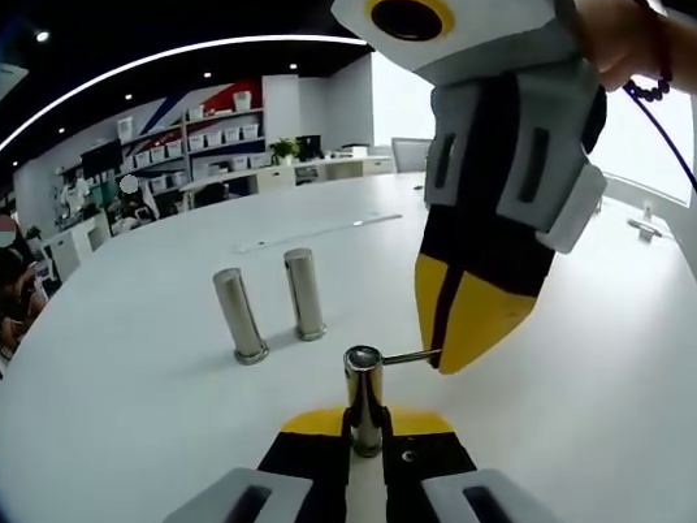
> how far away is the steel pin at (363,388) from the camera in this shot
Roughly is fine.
9 cm, roughly.
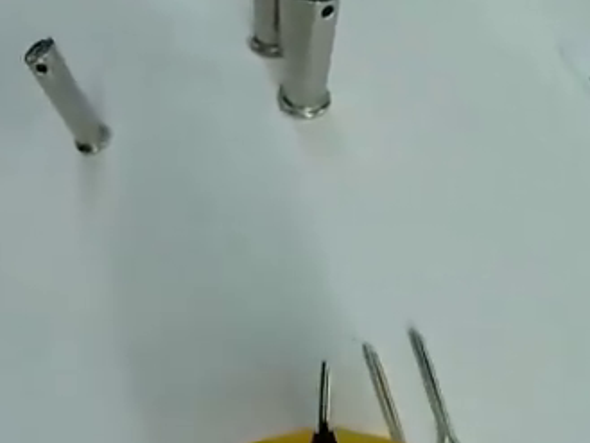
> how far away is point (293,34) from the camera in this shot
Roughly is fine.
14 cm, roughly.
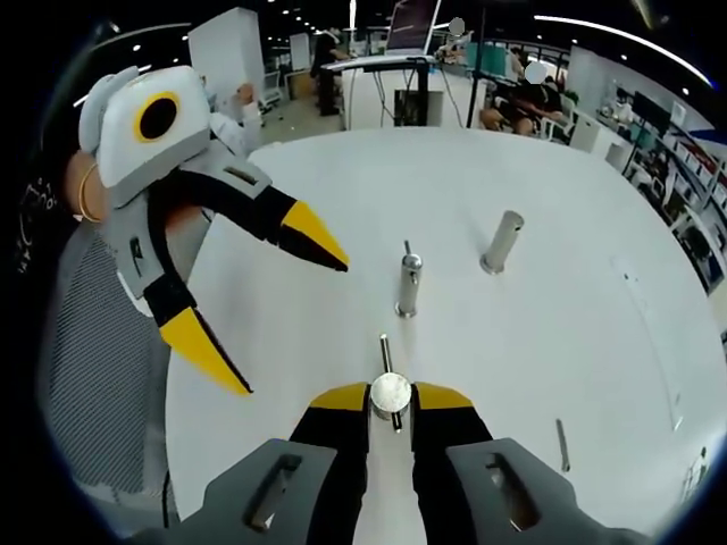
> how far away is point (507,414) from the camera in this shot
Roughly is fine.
14 cm, roughly.
